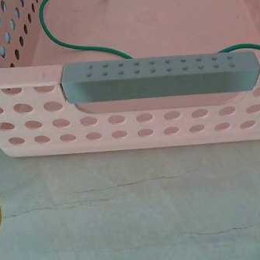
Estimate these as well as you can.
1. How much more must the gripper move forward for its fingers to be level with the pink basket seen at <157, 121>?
0.069 m
